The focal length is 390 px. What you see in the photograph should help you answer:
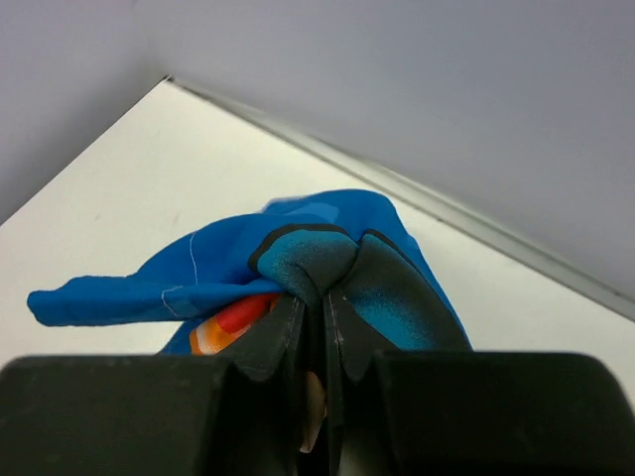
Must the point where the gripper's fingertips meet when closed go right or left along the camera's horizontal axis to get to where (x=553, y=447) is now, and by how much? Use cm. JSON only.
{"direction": "right", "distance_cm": 1.8}

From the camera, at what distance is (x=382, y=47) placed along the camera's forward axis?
0.406 m

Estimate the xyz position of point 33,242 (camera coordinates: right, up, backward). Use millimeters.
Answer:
(-371, -8, -510)

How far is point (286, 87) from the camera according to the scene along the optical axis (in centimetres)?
54.1

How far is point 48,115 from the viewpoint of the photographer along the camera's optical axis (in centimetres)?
53.7

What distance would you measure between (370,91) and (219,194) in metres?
0.246

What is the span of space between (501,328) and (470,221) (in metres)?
0.149

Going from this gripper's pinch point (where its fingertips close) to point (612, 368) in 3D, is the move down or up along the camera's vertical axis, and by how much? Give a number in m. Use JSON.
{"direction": "down", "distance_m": 0.133}

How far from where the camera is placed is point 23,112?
506mm

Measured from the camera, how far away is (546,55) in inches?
12.78

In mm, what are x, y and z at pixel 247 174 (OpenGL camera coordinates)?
(-96, 91, -567)

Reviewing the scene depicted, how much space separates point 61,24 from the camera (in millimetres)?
493

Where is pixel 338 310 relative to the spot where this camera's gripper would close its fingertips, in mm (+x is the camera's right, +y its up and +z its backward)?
(7, 0, 40)

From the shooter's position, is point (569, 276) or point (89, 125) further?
point (89, 125)

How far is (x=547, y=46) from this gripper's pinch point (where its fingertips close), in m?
0.312

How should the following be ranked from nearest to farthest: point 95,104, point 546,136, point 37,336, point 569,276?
point 546,136 < point 37,336 < point 569,276 < point 95,104

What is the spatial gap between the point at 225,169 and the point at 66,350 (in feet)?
1.002

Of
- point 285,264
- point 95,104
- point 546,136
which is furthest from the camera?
point 95,104

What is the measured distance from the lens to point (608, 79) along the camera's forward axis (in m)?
0.313

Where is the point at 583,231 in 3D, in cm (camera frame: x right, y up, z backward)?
(31.5, 0.6, -45.1)

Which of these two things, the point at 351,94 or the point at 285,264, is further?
the point at 351,94

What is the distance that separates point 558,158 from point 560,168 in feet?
0.045

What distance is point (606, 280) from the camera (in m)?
0.493

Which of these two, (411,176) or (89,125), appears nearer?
(411,176)

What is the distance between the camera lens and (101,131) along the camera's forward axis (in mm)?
613

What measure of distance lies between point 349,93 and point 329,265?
405mm

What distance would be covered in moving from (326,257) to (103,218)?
496 millimetres
